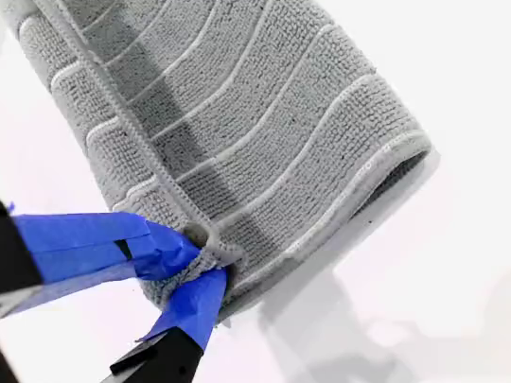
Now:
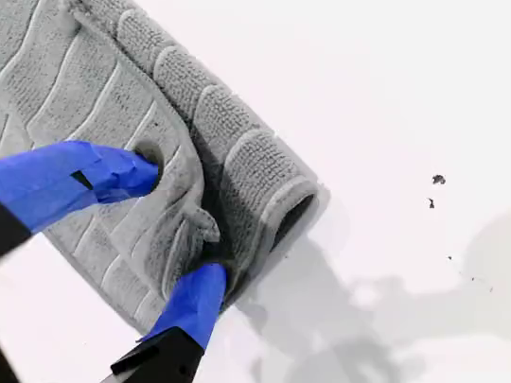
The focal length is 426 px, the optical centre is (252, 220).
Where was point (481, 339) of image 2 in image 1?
out of view
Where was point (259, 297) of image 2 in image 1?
[332, 263]
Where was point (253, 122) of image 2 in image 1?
[371, 67]
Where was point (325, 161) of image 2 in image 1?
[442, 120]
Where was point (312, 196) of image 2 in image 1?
[418, 158]
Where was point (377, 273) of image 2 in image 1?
[476, 250]
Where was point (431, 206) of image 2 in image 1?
out of view
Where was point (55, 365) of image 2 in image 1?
[93, 310]
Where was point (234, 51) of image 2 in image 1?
out of view
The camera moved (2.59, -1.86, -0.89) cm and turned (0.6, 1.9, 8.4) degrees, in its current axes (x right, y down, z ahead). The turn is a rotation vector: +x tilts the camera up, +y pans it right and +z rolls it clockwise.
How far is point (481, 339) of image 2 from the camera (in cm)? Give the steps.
In image 1: out of view, so can't triangulate
Depth by eye ≈ 14.7 cm
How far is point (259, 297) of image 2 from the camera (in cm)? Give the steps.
In image 1: (332, 263)
Lens distortion: small
Corrected for the turn = (332, 263) rotated by (-0.6, -1.9, -8.4) degrees = (323, 256)
Parallax in x = 323 − 259 = 64 px
Pixels from centre = 323 − 252 = 71 px
Depth = (focal length × move right − pixels from centre × move ahead) / parallax = (426 × 2.59 − 71 × (-0.89)) / 64 = (1103.34 − (-63.19)) / 64 = 1166.53 / 64 = 18.2 cm
